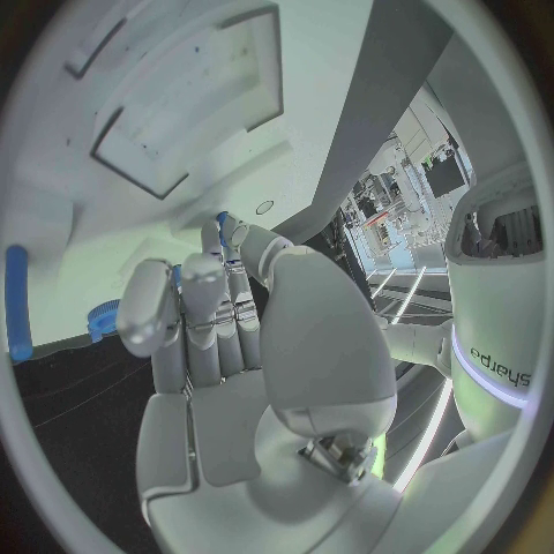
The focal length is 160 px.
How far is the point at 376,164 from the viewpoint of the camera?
5.819 ft

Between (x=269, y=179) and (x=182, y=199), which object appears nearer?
(x=182, y=199)

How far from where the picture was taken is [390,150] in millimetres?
1508

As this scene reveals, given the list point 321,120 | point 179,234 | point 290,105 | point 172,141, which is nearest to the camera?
point 172,141

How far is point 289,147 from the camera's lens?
10.8 cm

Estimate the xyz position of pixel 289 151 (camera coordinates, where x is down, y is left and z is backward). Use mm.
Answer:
(-82, -15, -113)

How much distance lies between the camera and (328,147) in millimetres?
133

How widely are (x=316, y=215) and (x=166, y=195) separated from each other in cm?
35.2

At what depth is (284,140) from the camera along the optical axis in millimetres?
98

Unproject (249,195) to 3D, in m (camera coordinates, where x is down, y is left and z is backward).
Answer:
(-0.059, 0.019, -0.134)

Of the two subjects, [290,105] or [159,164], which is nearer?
[159,164]

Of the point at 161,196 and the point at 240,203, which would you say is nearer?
the point at 161,196

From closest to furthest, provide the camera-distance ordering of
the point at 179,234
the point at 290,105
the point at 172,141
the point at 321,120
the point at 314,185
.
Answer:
1. the point at 172,141
2. the point at 290,105
3. the point at 321,120
4. the point at 179,234
5. the point at 314,185

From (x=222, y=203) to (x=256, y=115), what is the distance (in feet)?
0.251

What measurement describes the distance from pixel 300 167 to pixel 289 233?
8.89 inches

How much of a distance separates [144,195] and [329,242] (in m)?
0.708

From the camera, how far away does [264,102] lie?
4.8 centimetres

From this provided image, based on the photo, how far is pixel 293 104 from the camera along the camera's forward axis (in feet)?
0.240

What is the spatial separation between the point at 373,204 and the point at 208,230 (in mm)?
3465

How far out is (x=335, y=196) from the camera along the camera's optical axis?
309 mm

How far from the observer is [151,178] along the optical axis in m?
0.048

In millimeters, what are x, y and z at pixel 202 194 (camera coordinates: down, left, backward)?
(-47, 49, -99)

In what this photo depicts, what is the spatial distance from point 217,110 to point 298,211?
23.2 centimetres
